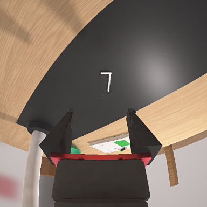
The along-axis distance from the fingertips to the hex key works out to 0.080 meters.
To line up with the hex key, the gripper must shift right.
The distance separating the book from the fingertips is 0.322 meters.
